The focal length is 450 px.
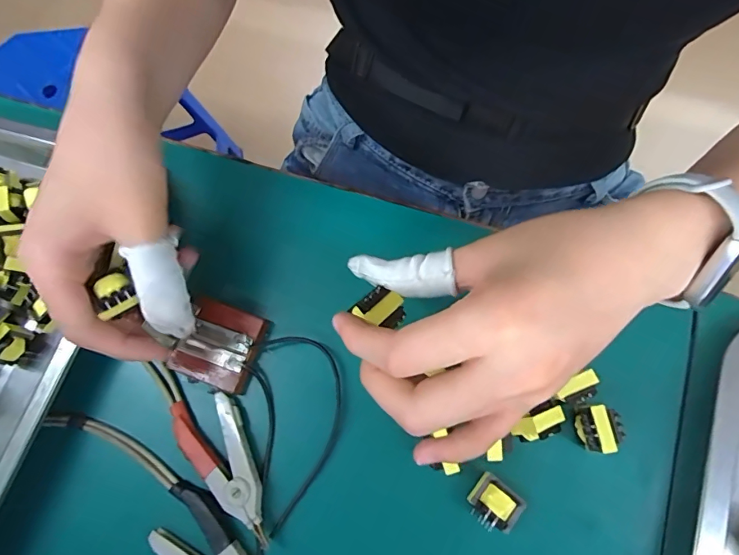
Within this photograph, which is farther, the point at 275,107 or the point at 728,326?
the point at 275,107

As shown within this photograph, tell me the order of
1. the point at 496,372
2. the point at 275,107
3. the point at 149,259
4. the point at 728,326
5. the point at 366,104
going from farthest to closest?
the point at 275,107, the point at 366,104, the point at 728,326, the point at 149,259, the point at 496,372

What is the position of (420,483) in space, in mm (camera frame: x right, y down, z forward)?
(40, 162, 350)

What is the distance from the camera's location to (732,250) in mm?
193

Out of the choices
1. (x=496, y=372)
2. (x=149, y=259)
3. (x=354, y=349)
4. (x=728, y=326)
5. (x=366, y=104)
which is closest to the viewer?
(x=496, y=372)

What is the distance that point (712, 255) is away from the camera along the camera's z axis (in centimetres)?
19.9

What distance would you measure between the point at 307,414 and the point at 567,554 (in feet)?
0.579

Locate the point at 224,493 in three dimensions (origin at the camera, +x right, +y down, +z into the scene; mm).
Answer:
(-82, 122, 252)

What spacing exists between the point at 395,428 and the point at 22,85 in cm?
80.7

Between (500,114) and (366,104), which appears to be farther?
(366,104)

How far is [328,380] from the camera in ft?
0.903

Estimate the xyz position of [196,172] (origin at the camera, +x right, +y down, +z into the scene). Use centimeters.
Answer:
(-12.1, -7.4, 31.4)

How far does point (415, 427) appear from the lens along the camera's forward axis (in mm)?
172

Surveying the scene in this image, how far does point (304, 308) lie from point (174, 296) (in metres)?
0.086

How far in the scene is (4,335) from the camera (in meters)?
0.272

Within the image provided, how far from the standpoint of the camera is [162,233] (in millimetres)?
226

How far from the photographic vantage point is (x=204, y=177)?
0.316m

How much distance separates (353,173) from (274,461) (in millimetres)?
262

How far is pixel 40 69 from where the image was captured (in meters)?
0.737

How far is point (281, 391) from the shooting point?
276mm

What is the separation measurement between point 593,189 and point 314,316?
279mm

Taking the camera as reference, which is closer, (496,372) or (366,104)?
(496,372)

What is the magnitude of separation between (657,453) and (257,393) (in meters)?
0.237
